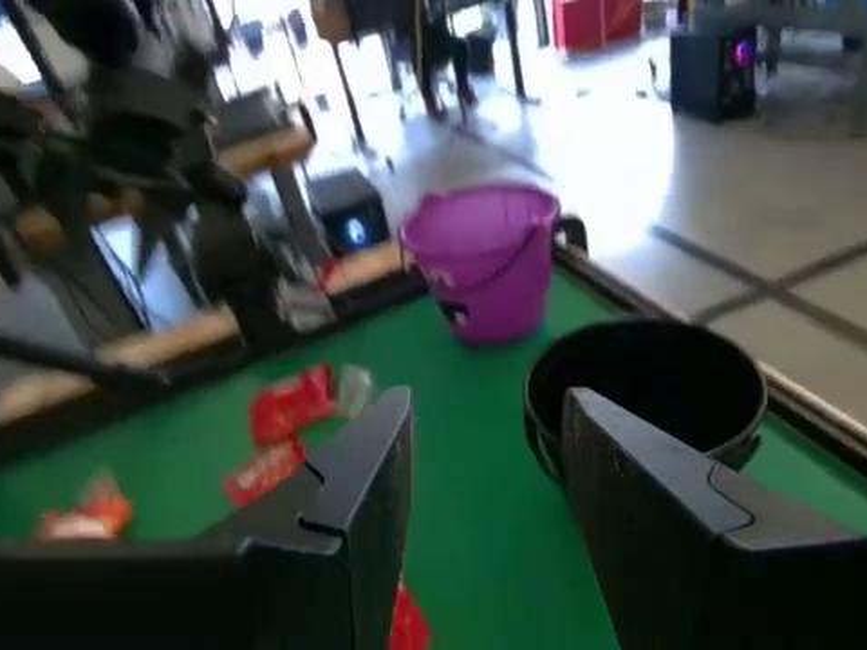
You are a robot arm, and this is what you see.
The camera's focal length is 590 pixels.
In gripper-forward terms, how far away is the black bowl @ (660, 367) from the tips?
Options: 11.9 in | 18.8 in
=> 11.9 in
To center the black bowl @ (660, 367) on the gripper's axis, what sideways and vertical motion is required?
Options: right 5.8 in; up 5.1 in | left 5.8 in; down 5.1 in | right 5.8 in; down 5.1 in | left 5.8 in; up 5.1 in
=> right 5.8 in; down 5.1 in
